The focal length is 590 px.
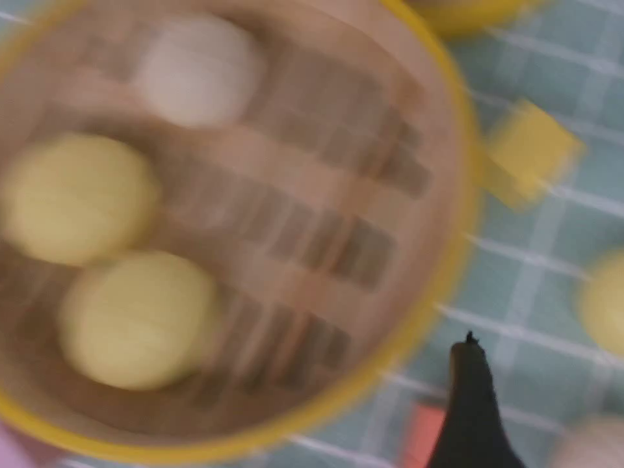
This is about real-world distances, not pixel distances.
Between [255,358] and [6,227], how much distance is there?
0.119m

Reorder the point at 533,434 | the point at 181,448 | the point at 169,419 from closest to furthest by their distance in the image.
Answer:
the point at 181,448 → the point at 169,419 → the point at 533,434

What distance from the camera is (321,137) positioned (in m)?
0.278

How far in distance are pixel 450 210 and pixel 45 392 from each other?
179 mm

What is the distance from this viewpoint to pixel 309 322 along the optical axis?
0.858 ft

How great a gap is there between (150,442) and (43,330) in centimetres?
7.5

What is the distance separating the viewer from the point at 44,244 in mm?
248

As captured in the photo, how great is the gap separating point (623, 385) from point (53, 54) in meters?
0.300

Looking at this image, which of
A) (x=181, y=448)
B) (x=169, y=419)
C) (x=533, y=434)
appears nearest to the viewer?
(x=181, y=448)

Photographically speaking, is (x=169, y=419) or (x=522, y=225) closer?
(x=169, y=419)

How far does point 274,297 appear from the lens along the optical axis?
0.872ft

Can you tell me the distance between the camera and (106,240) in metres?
0.244

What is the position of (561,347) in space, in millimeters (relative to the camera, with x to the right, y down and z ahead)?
(123, 56, 282)

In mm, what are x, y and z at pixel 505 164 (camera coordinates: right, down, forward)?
(90, -32, 269)

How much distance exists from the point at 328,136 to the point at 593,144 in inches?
5.65

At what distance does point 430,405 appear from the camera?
280 mm

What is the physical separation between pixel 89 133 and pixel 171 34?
60 mm

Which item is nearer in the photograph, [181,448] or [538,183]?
[181,448]

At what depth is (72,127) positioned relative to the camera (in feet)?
0.915

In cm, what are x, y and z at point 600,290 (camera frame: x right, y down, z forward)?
(13.6, 2.7, 26.8)

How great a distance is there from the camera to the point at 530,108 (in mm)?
276

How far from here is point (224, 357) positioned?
258 millimetres

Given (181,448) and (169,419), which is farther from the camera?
(169,419)
